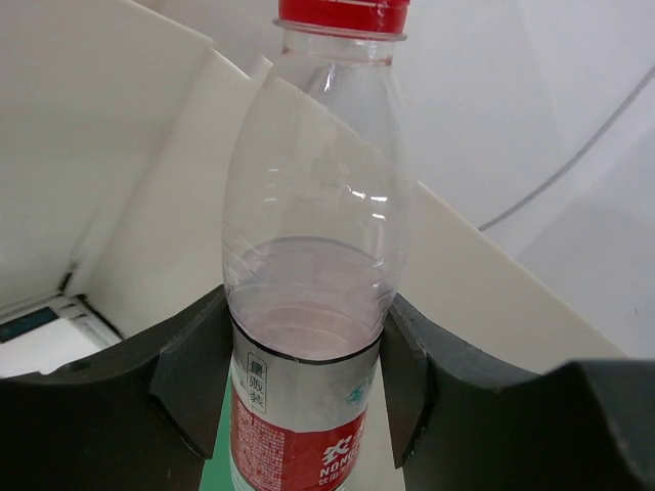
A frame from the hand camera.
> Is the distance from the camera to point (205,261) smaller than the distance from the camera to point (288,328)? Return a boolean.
False
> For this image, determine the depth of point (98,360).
0.080 m
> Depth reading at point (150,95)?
0.579 m
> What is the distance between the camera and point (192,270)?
0.719 m
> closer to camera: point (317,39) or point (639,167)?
Point (317,39)
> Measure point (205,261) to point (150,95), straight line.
0.279 m
